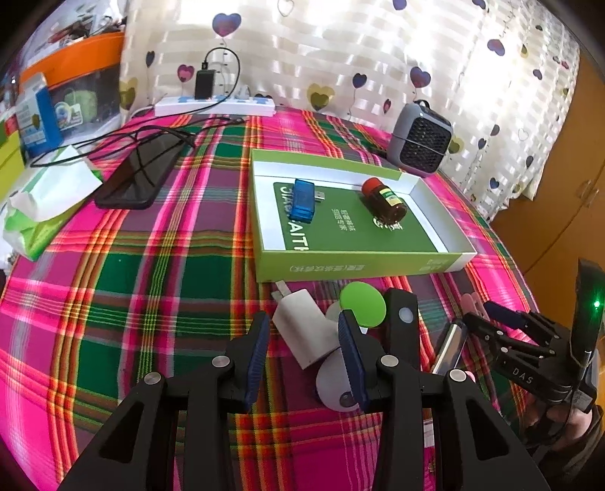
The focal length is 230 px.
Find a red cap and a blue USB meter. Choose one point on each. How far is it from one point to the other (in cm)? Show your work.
Red cap: at (373, 183), depth ≈ 25.4 cm
Blue USB meter: at (303, 191), depth ≈ 22.5 cm
Gap in the image plane ≈ 8.4 cm
Depth gap = 25.4 − 22.5 = 2.9 cm
Distance = √(gap in the image plane² + depth gap²) = √(8.4² + 2.9²) = 8.9 cm
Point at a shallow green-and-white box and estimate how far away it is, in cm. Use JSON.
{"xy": [345, 243], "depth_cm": 21.3}
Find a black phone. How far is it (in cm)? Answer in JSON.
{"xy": [133, 186], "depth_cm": 18.7}
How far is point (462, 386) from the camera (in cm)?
5.5
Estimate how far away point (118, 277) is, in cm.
13.7
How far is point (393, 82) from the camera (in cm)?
45.4
